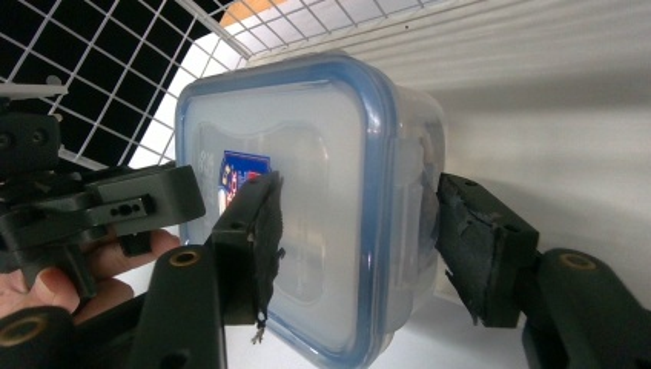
Query: depth of the point at (367, 323)
Options: 1.9cm | 0.9cm | 3.9cm | 8.1cm
Result: 8.1cm
Query: Can you tell if the point at (218, 174) is more than 8cm away from the camera?
Options: Yes | No
Result: Yes
Query: Give me the range from the camera to the point at (252, 277).
Options: 7.0cm | 1.5cm | 3.2cm | 15.0cm
Result: 7.0cm
